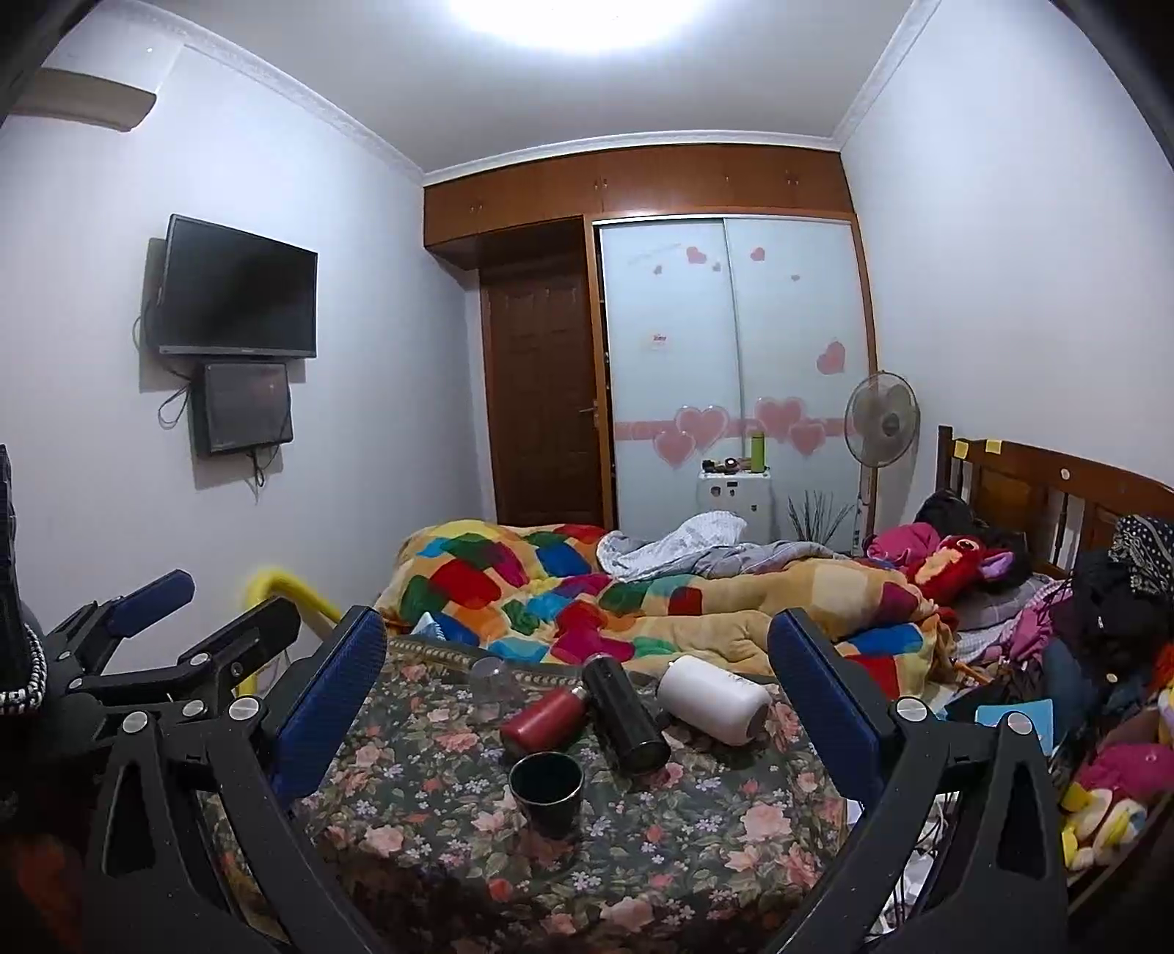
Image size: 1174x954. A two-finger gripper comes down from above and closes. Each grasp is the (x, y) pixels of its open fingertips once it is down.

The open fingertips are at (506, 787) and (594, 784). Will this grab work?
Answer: Yes

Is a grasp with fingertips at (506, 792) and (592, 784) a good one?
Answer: Yes

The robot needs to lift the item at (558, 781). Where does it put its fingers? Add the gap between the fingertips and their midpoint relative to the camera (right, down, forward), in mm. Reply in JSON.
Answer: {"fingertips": [[505, 801], [594, 787]], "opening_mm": 90, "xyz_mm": [-23, 306, 373]}

